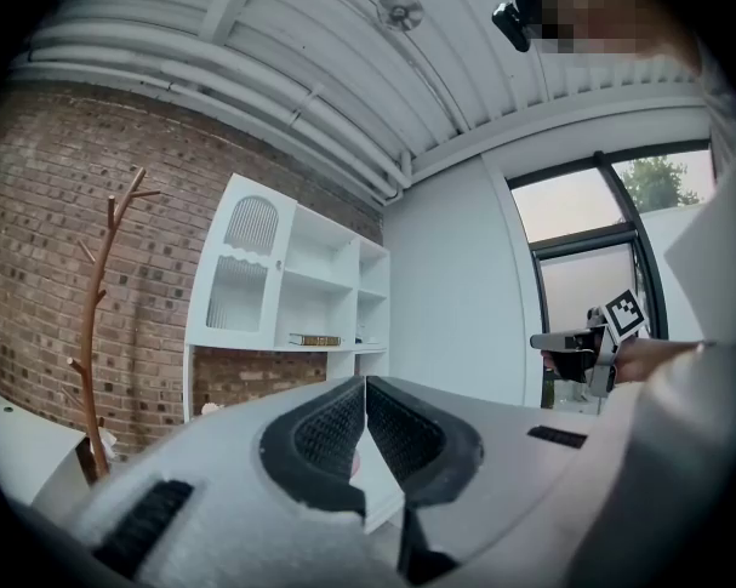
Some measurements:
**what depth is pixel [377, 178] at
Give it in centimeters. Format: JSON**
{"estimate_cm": 129.1}

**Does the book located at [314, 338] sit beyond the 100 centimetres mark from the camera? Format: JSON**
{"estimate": false}

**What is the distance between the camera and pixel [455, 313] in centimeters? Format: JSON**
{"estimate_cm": 115.7}

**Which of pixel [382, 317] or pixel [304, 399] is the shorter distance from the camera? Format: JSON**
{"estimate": "pixel [304, 399]"}

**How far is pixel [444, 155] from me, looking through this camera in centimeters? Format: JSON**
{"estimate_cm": 125.6}

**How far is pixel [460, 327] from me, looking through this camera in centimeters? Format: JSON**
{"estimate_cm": 111.4}

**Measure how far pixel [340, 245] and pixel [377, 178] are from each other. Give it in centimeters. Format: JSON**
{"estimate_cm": 68.2}

